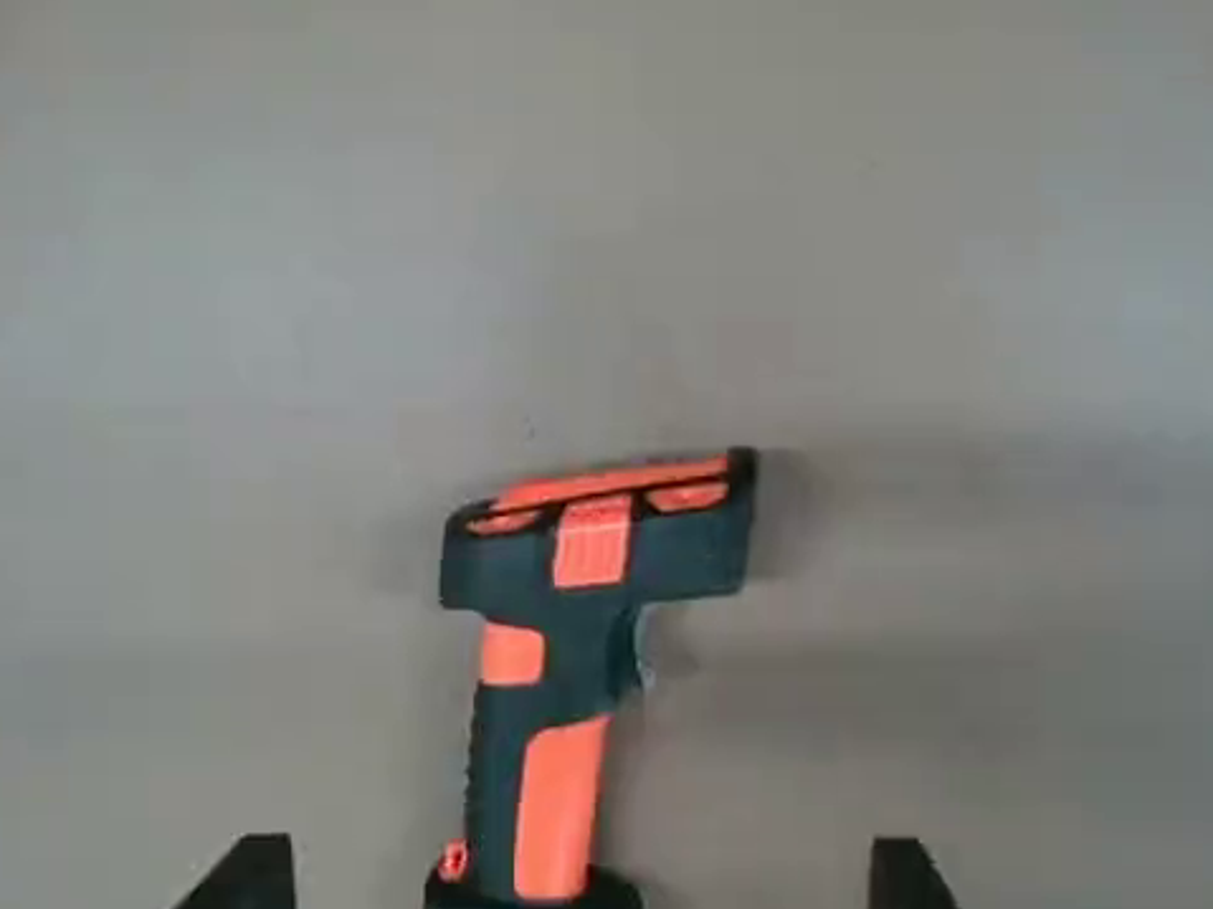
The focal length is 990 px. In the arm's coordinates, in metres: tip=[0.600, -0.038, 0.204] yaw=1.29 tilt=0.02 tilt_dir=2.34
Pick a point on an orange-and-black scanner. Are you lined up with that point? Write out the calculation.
Orange-and-black scanner: at (560, 563)
Where the gripper would land: (617, 639)
Offset right in the image ≈ -0.017 m
Offset up in the image ≈ 0.025 m
Image right, in the arm's axes = (cos(yaw), sin(yaw)) = (cos(1.29), sin(1.29)) = (0.277, 0.961)
Image up, in the arm's axes = (-sin(yaw), cos(yaw)) = (-0.961, 0.277)
Move = offset right * image right + offset up * image up = -0.017 * (0.277, 0.961) + 0.025 * (-0.961, 0.277) = (-0.029, -0.009) m
Target = tip + move = (0.600, -0.038) + (-0.029, -0.009) = (0.571, -0.047) m
Length of the move = sqrt((-0.029)^2 + (-0.009)^2) = 0.030 m
Lined up (within 0.02 m)? 0.030 >= 0.02, so no
